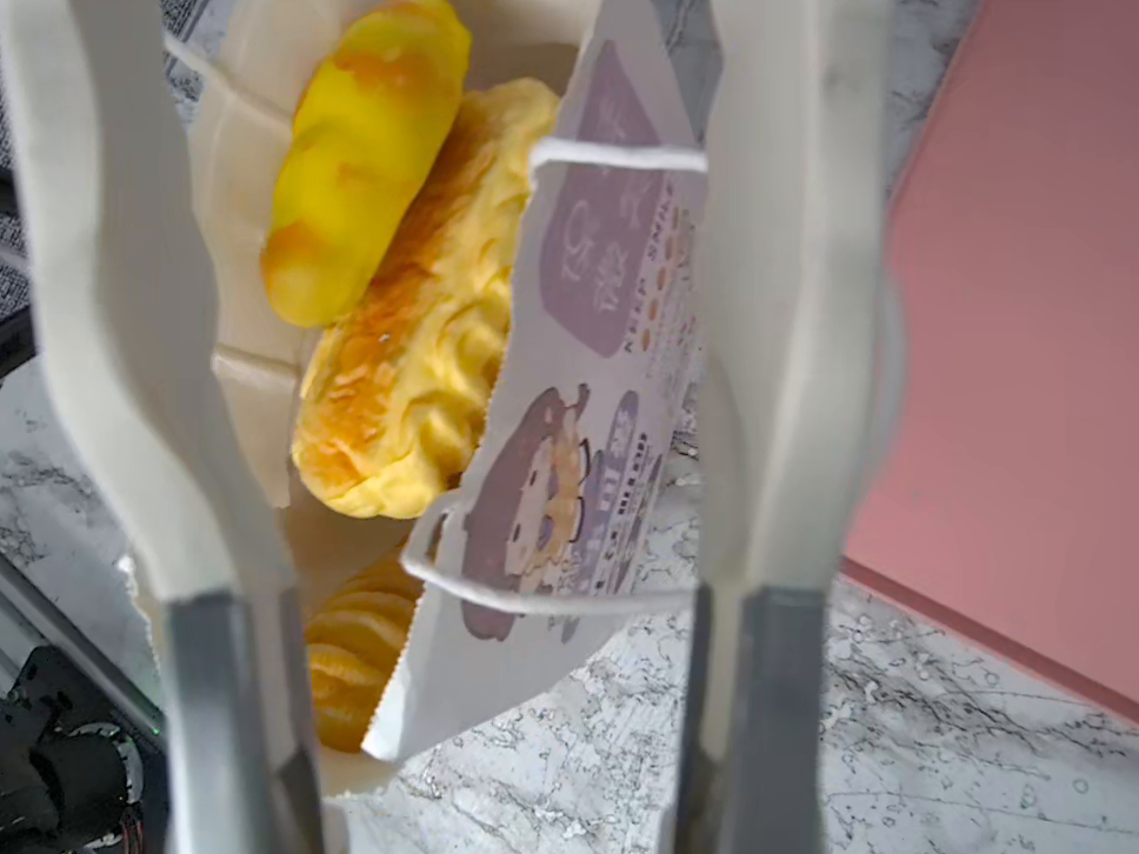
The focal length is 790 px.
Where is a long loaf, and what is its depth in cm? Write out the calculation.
Location: (368, 154)
Opposite edges: (292, 123), (421, 185)
Size in pixels = sqrt((421 - 292)^2 + (185 - 123)^2) = 143 px
True size ≈ 4.3 cm
Distance from the camera = focal length * true size / size in pixels = 790 * 4.3 / 143 = 23.8 cm
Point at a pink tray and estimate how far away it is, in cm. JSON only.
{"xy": [1121, 534], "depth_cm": 36.9}
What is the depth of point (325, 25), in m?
0.252
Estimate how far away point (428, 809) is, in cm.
45.7
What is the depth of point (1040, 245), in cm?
39.8
